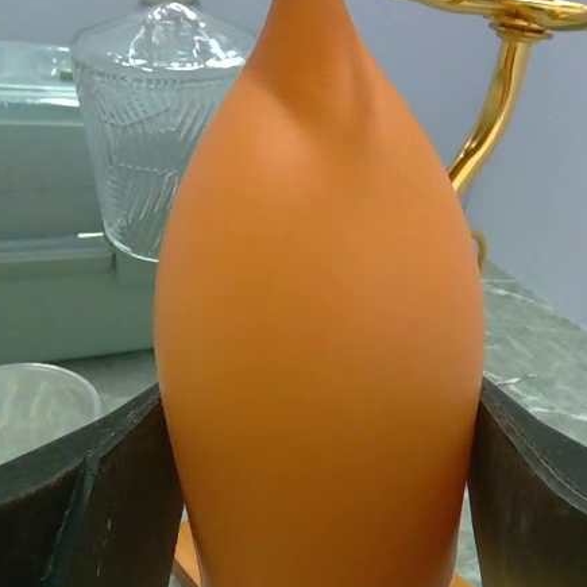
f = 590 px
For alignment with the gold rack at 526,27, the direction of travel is right.
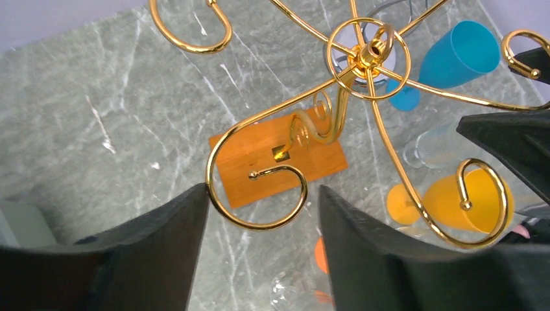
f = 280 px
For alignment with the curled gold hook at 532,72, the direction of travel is right.
